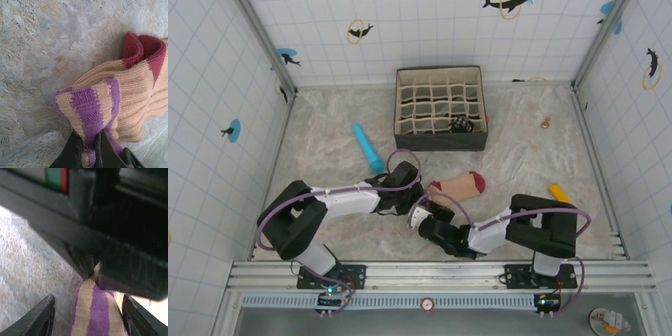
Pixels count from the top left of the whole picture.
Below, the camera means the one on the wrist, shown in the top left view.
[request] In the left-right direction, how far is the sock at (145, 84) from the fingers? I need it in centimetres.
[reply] Taken left-right from the claw, the sock at (145, 84) is located 4.3 centimetres right.
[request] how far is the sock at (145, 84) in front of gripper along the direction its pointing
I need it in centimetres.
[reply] Moving straight along its axis, the tool tip reaches the level of the sock at (145, 84) after 2.0 centimetres.
